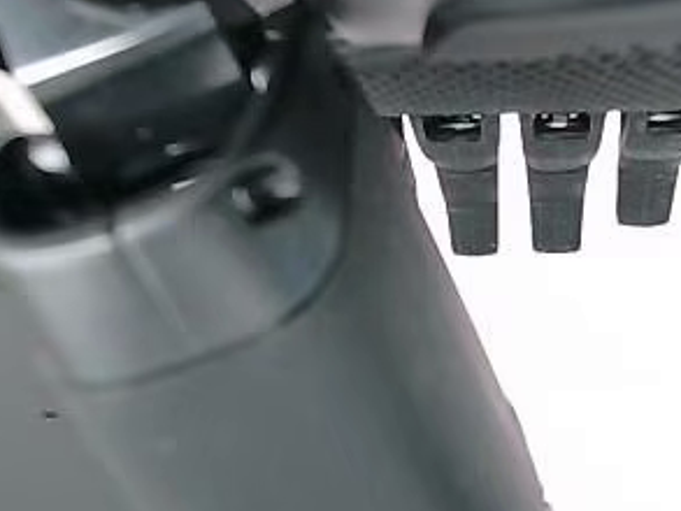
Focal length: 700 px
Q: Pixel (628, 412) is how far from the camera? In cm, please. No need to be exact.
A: The depth is 55 cm.
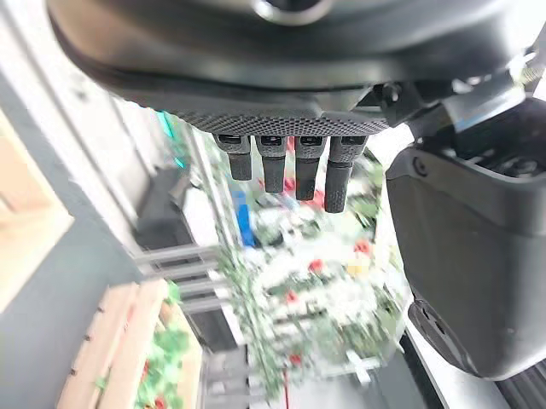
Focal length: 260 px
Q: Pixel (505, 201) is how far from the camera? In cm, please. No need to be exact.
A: The depth is 5 cm.
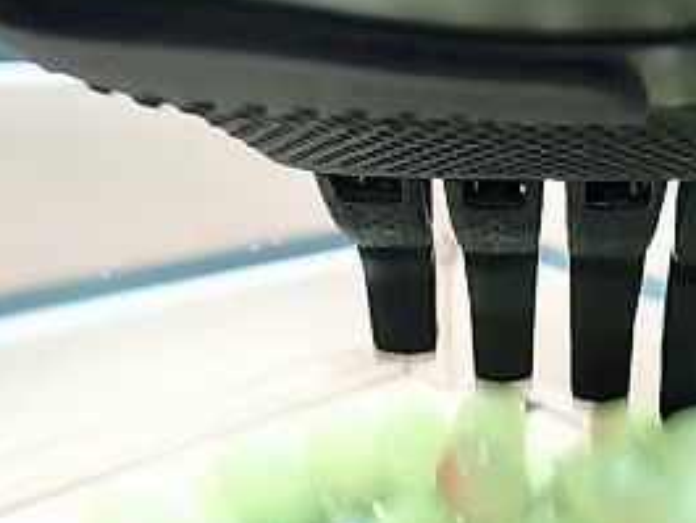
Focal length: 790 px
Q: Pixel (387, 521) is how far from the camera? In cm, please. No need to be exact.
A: The depth is 20 cm.
